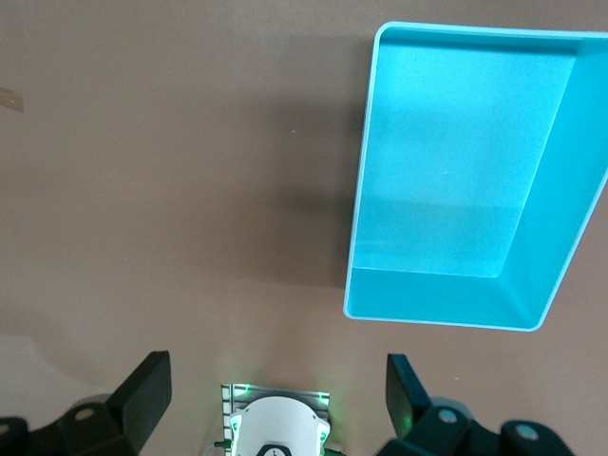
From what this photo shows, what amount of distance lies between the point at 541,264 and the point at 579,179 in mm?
110

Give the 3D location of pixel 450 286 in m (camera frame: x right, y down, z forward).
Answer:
(0.201, 0.079, 0.509)

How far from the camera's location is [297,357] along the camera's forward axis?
2.055 ft

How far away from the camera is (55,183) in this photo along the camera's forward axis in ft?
1.65

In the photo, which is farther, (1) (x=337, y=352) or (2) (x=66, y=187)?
(1) (x=337, y=352)

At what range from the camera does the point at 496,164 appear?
0.45 metres

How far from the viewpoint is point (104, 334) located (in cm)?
63.0

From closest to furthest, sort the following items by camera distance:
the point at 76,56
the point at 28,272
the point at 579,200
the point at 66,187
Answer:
the point at 579,200, the point at 76,56, the point at 66,187, the point at 28,272

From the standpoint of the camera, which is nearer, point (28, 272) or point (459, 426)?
point (459, 426)

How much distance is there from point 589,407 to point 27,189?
0.97m

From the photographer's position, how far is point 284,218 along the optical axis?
1.662 ft

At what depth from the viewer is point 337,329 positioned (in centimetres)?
59.2

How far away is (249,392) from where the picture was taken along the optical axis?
675 mm

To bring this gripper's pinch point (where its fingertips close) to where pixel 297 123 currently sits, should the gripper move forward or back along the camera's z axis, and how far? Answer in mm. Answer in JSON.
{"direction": "forward", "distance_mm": 283}

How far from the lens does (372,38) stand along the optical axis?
0.40 meters

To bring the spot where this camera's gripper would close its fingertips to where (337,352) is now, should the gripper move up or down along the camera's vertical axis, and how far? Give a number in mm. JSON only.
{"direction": "down", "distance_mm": 147}

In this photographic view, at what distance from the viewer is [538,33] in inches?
12.47

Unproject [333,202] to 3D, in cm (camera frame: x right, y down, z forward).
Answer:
(3.7, -3.6, 49.1)

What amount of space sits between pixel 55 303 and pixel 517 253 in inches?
28.06

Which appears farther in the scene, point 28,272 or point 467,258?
point 28,272

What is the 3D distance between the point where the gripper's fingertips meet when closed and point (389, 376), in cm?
4.8

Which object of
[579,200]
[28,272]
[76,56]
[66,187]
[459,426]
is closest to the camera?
[459,426]

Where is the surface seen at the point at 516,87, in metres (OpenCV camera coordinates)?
(0.238, -0.161, 0.413)

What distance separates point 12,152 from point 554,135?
682 mm

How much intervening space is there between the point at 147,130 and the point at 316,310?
351 millimetres

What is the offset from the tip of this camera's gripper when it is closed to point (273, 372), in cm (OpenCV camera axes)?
(-4.8, 19.3, 48.3)

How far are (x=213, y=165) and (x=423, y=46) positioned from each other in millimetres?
286
